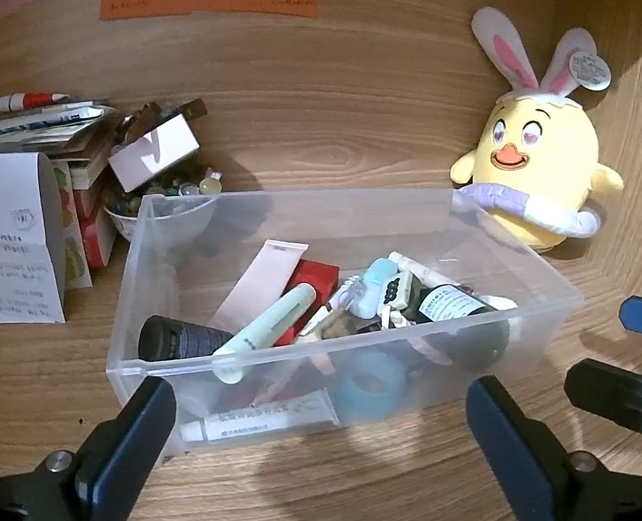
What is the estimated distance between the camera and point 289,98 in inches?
14.51

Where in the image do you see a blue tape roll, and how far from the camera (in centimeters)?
(371,395), 19.1 centimeters

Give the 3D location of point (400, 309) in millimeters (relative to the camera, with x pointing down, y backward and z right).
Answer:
(32, -251, 52)

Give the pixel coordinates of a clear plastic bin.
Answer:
(543, 290)

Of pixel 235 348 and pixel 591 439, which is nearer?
pixel 235 348

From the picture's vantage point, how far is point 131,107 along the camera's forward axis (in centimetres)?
32.3

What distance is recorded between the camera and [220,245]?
0.949 ft

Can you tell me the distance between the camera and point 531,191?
1.107ft

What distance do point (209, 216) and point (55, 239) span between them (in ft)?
0.39

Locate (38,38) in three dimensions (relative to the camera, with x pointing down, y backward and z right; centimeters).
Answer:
(-21.3, -25.0, -26.6)

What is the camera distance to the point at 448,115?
42.5 centimetres

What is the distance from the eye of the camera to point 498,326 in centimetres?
18.7

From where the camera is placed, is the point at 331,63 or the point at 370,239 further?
the point at 331,63

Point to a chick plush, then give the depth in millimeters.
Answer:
(537, 170), 334 millimeters

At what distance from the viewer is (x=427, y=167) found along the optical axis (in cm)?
45.6

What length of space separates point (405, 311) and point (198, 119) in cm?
26.7

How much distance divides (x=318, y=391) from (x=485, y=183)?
0.29 m

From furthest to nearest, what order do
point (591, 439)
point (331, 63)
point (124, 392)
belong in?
1. point (331, 63)
2. point (591, 439)
3. point (124, 392)

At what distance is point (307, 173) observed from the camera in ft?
1.37

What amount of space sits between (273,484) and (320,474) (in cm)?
2.5
